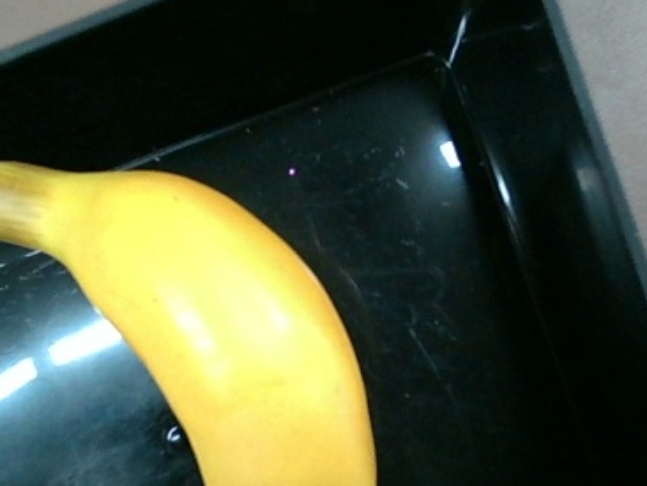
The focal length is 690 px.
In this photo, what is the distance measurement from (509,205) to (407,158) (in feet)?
0.141

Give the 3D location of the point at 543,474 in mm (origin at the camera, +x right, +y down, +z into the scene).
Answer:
(85, 89, 254)

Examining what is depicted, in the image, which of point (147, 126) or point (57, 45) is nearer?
point (57, 45)

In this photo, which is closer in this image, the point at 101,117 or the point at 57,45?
the point at 57,45

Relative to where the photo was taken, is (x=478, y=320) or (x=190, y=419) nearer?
(x=190, y=419)

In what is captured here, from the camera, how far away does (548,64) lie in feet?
0.603

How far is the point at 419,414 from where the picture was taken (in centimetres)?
26.0

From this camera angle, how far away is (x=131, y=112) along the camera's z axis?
9.08 inches

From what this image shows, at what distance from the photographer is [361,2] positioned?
0.210m

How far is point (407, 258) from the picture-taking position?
0.264 metres

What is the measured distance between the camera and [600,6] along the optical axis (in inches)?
10.36

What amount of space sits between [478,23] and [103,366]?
190 mm

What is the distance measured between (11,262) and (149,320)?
18.0cm

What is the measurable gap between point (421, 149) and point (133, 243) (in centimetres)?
16.0

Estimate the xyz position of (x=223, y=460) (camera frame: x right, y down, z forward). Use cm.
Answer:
(-1.8, 4.0, 12.4)

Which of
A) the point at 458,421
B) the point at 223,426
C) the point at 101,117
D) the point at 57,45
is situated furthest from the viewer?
the point at 458,421

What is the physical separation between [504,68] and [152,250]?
0.137 meters

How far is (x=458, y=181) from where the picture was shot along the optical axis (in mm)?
264

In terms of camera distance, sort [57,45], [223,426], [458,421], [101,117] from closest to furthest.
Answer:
[223,426] → [57,45] → [101,117] → [458,421]

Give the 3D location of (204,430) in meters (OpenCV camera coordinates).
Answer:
(-0.022, 0.035, 0.124)

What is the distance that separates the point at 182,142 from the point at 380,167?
3.07 inches

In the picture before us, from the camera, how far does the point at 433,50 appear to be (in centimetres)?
26.5

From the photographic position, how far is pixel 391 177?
0.267 m
